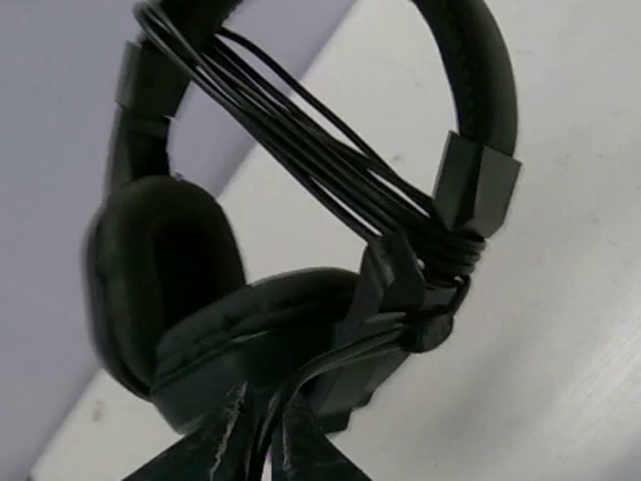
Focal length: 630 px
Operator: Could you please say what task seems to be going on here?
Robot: The gripper seems to be picking up or holding a pair of headphones by the cable.
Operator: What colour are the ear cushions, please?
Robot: They are black.
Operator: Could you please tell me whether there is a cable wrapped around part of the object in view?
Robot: Yes, there is.
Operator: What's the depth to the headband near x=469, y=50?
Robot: 0.170 m
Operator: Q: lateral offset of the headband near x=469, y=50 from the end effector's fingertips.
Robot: right: 0.054 m
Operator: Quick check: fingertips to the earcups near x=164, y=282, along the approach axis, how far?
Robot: 0.081 m
